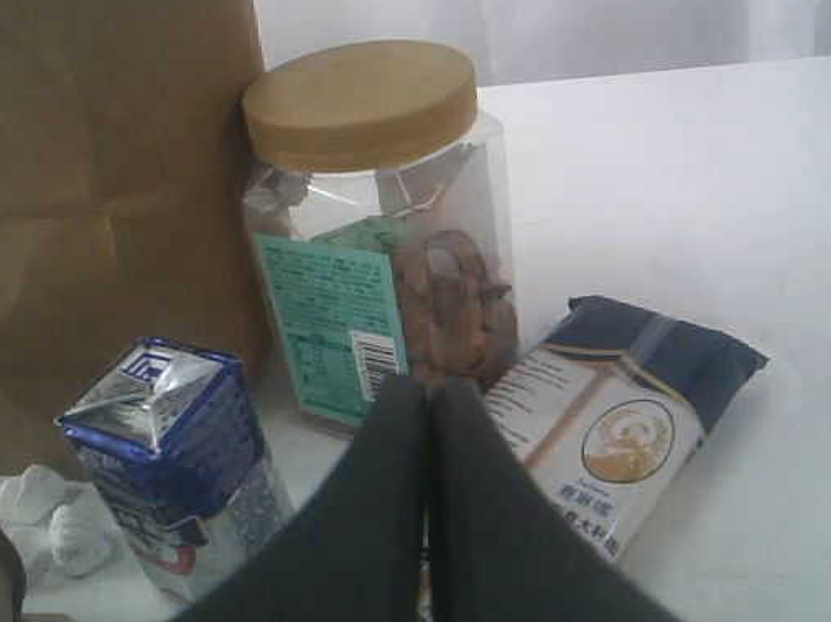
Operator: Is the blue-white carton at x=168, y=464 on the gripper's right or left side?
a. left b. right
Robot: a
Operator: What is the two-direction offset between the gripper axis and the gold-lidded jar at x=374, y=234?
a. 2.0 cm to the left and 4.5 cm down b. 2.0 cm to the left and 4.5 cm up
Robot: a
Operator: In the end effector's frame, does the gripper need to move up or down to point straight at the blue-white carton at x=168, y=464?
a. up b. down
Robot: b
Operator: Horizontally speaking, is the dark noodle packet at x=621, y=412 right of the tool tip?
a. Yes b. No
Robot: a
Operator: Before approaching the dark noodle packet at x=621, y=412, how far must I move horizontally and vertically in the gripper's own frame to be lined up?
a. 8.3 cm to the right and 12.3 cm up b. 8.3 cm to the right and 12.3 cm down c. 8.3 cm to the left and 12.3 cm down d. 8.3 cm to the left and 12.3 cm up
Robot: b
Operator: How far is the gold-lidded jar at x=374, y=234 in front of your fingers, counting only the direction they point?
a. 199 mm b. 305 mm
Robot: a
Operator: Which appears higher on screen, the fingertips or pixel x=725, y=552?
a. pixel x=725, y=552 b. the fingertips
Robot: b
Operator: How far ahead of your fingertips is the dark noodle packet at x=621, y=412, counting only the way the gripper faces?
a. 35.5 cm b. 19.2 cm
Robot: b
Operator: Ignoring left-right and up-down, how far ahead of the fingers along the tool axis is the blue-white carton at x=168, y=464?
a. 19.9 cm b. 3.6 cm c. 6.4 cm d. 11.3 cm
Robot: d
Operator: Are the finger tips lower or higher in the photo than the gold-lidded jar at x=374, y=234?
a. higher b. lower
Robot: b
